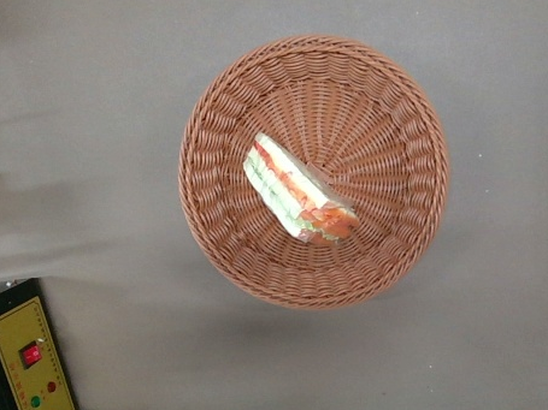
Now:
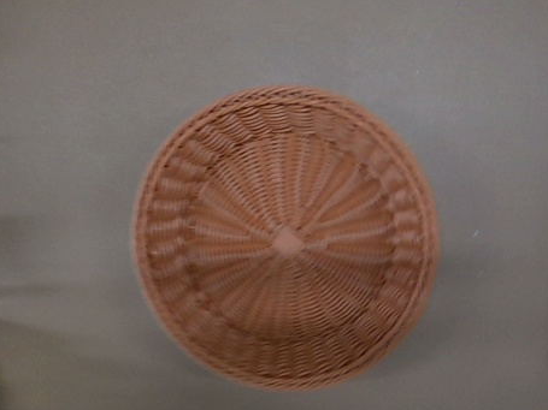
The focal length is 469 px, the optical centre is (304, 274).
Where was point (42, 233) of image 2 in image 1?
[93, 195]
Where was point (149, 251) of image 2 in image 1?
[195, 198]
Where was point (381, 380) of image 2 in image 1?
[406, 296]
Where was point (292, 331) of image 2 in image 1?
[324, 259]
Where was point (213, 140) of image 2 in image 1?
[242, 92]
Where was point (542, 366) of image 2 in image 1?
[547, 268]
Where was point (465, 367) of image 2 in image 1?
[479, 276]
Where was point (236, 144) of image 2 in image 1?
[261, 95]
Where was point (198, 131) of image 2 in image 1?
[229, 85]
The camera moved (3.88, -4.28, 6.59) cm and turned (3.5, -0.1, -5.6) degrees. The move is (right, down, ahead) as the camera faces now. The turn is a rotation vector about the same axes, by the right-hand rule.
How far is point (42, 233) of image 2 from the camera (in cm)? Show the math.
In image 1: (93, 195)
Lens distortion: small
Without the rotation = (93, 195) rotated by (-3.5, 0.1, 5.6) degrees = (103, 204)
Disparity in x = 103 - 42 = 61 px
Pixels from centre = 103 - 304 = -201 px
Depth = (focal length · move right - pixels from centre · move ahead) / disparity = (469 · 3.88 - (-201) · 6.59) / 61 = (1819.72 - (-1324.59)) / 61 = 3144.31 / 61 = 51.5 cm
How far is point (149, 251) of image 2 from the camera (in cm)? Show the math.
In image 1: (195, 198)
Lens distortion: small
Without the rotation = (195, 198) rotated by (-3.5, 0.1, 5.6) degrees = (203, 217)
Disparity in x = 203 - 149 = 54 px
Pixels from centre = 203 - 304 = -101 px
Depth = (focal length · move right - pixels from centre · move ahead) / disparity = (469 · 3.88 - (-101) · 6.59) / 54 = (1819.72 - (-665.59)) / 54 = 2485.31 / 54 = 46.0 cm
